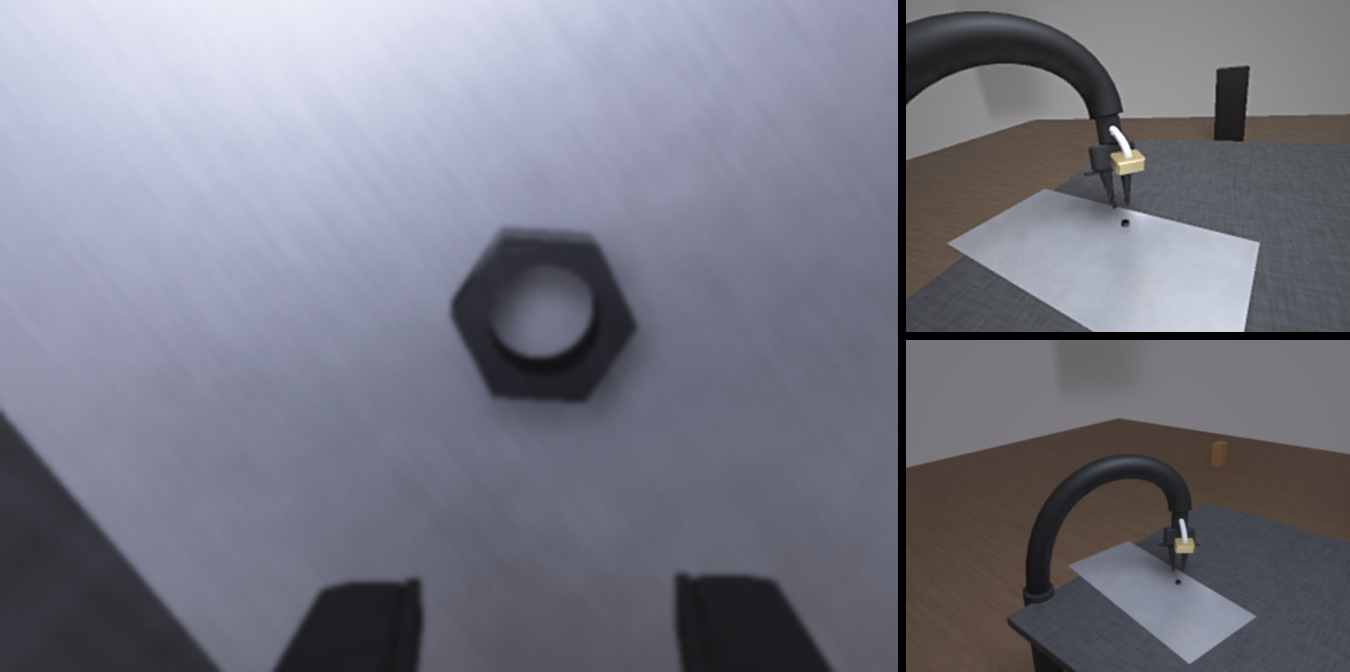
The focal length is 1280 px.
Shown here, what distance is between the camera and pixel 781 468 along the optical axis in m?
0.136

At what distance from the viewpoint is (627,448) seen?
13.6 centimetres

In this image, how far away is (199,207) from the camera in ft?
0.430

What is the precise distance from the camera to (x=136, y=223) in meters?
0.132

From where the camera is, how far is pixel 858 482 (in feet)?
0.448

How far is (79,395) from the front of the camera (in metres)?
0.135

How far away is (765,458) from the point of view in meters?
0.136

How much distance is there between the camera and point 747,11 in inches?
4.97
